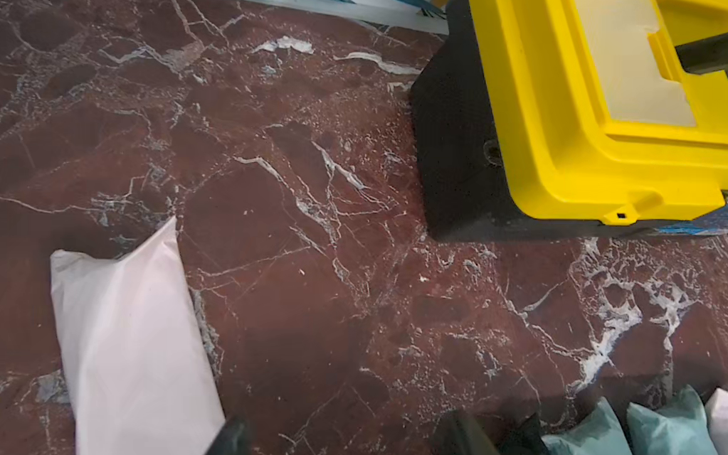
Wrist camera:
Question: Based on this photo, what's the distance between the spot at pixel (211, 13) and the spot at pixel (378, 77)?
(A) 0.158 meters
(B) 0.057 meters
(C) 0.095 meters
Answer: (A)

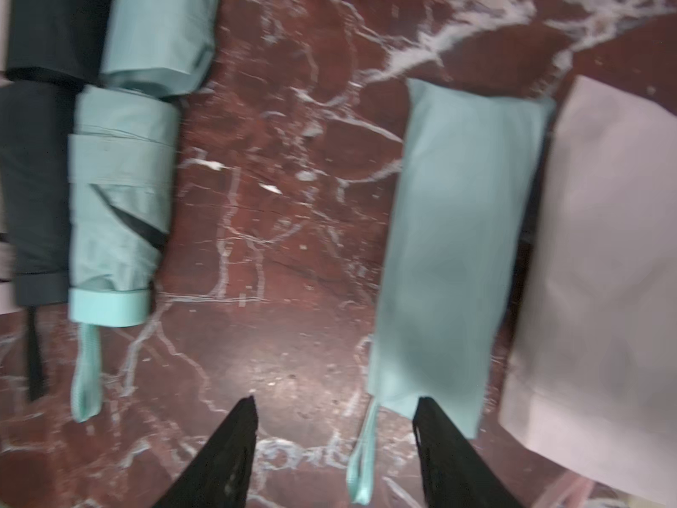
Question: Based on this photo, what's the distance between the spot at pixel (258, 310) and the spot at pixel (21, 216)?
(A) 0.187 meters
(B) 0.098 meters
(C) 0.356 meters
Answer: (A)

